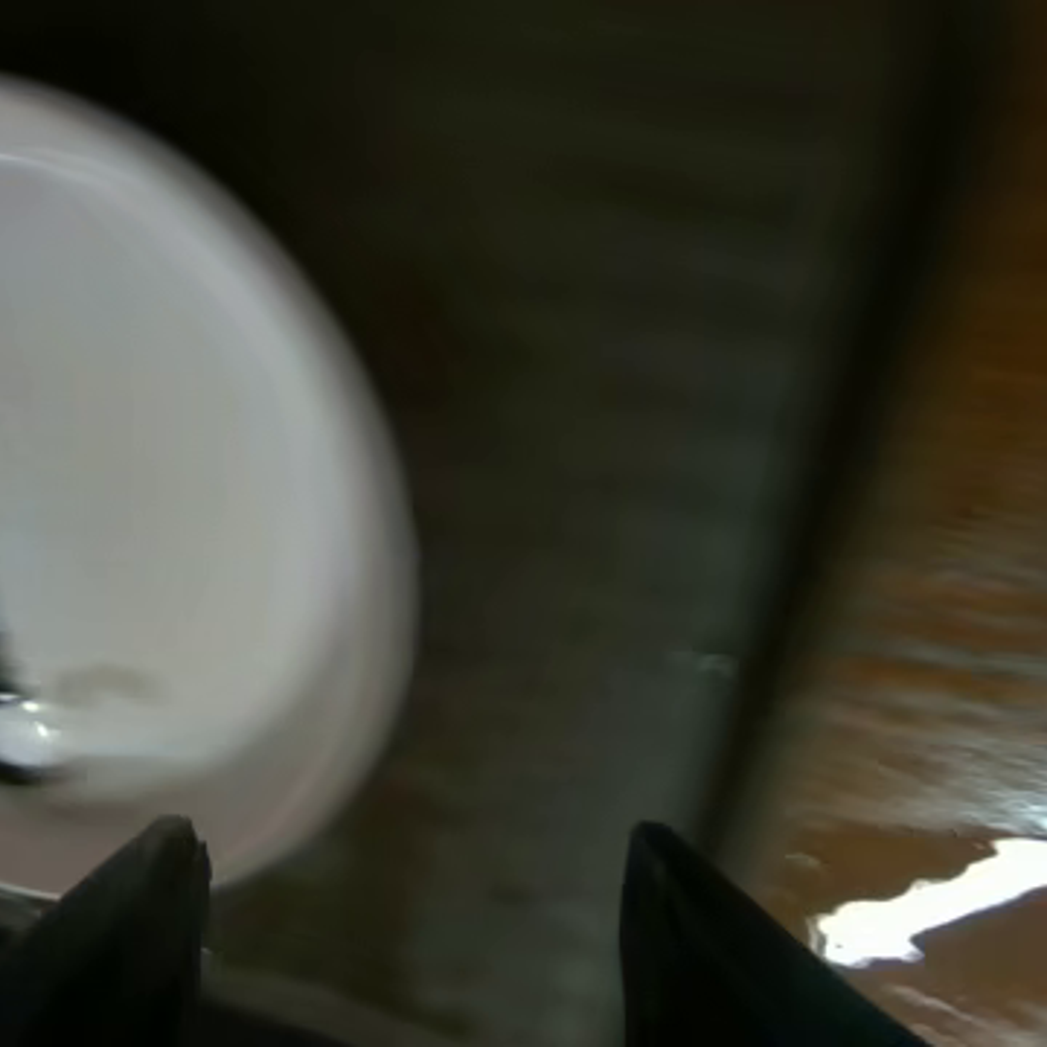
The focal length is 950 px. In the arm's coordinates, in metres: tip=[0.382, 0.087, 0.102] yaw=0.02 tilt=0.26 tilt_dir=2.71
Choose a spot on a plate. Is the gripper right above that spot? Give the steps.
Plate: pixel (184, 481)
Where the gripper would land: (529, 527)
Gap right in the image ~ -0.078 m
Gap up in the image ~ 0.005 m
Image right, in the arm's axes = (cos(yaw), sin(yaw)) = (cos(0.02), sin(0.02)) = (1.000, 0.020)
Image up, in the arm's axes = (-sin(yaw), cos(yaw)) = (-0.020, 1.000)
Move = gap right * image right + gap up * image up = -0.078 * (1.000, 0.020) + 0.005 * (-0.020, 1.000) = (-0.078, 0.003) m
Goal = tip + move = (0.382, 0.087) + (-0.078, 0.003) = (0.304, 0.090) m
Length of the move = sqrt((-0.078)**2 + 0.003**2) = 0.078 m
Lined up (within 0.02 m)? 0.078 >= 0.02, so no
